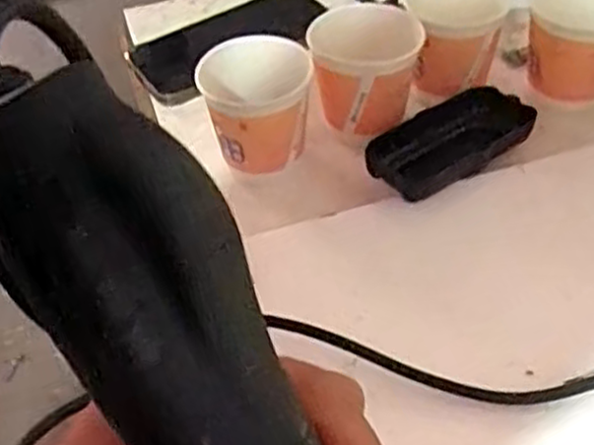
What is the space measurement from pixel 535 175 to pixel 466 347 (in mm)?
137

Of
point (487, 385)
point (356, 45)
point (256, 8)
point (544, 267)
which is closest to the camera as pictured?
point (487, 385)

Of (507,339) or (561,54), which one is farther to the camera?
(561,54)

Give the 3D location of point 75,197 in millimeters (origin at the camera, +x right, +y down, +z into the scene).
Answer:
(-40, -5, 135)

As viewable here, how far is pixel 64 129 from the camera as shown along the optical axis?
12.8 centimetres

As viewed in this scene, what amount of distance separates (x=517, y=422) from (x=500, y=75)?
0.274 m

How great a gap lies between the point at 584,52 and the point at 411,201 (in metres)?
0.154

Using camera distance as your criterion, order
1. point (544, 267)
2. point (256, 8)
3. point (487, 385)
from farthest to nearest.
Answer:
point (256, 8)
point (544, 267)
point (487, 385)

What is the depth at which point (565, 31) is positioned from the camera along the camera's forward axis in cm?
47.5

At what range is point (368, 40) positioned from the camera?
0.463 metres

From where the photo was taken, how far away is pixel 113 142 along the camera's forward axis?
13.0cm

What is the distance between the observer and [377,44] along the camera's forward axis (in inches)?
18.18

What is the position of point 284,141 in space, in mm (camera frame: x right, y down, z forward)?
(-8, -49, 450)

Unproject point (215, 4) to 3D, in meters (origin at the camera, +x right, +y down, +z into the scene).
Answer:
(-0.068, -0.183, 0.626)

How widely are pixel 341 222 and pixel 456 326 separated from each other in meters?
0.094

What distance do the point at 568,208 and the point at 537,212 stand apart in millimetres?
19

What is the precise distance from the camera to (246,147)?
0.450 m

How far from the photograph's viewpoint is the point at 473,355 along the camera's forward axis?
367 millimetres

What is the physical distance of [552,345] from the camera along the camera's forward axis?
373 millimetres

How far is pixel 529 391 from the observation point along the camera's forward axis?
0.354 meters

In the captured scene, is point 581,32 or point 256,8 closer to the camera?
point 581,32

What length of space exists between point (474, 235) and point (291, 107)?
0.422 feet

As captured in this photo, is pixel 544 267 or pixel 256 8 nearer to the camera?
pixel 544 267
